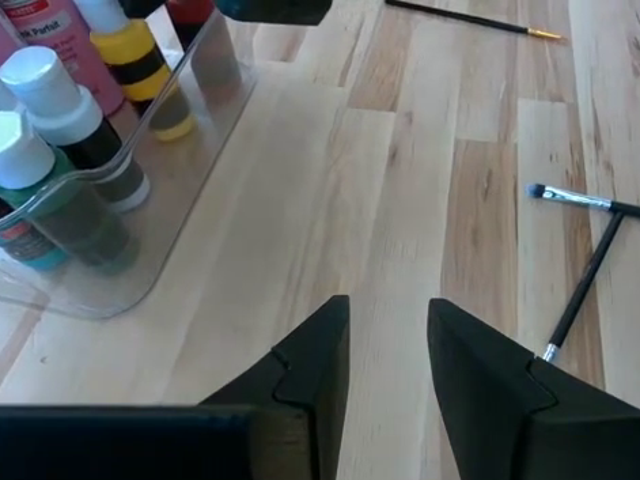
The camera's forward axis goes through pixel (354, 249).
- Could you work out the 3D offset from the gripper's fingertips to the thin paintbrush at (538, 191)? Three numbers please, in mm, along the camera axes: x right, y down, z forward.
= [108, -56, 170]
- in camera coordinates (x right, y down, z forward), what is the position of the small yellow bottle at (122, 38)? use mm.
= [-134, -122, 254]
